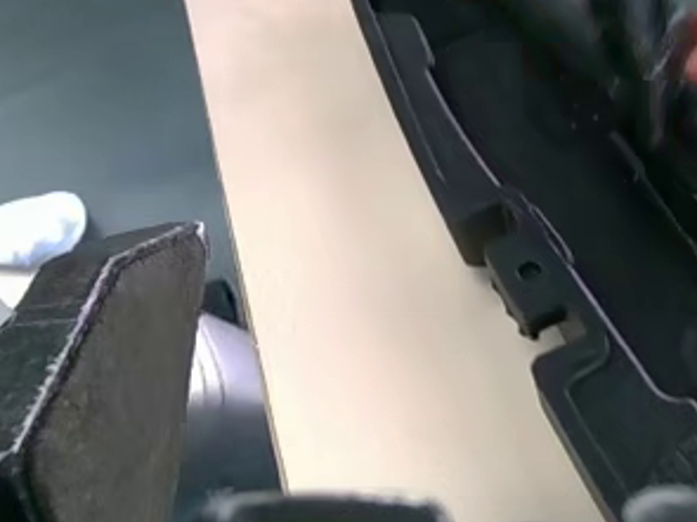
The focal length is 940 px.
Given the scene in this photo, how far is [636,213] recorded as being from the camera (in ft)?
0.681

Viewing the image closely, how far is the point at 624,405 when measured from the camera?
175mm

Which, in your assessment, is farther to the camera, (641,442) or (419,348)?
(419,348)

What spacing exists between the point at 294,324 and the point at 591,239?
0.231 ft

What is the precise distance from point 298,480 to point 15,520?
0.466 feet

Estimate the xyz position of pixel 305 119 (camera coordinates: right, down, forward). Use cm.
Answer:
(-1.1, -3.7, 24.4)

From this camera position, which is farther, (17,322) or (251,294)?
(251,294)

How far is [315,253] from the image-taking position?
0.225 meters

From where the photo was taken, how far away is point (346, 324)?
215mm

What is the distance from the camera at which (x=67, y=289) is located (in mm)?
78

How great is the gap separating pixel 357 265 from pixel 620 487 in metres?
0.082

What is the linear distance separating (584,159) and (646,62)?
2.59 inches

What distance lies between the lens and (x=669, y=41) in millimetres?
151

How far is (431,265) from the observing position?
0.219 m

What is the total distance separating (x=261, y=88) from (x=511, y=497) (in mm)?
126

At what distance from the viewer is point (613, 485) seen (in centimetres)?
16.8

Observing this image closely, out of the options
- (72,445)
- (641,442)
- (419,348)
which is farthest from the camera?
(419,348)

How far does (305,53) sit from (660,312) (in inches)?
4.72

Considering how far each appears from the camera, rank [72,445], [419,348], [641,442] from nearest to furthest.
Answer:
[72,445] → [641,442] → [419,348]

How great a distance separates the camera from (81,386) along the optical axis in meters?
0.070

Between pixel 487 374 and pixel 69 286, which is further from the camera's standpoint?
pixel 487 374

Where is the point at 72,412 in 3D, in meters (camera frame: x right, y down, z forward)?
(-0.019, 0.011, 0.068)

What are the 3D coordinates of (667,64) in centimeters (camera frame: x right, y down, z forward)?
(5.5, -3.4, 15.5)
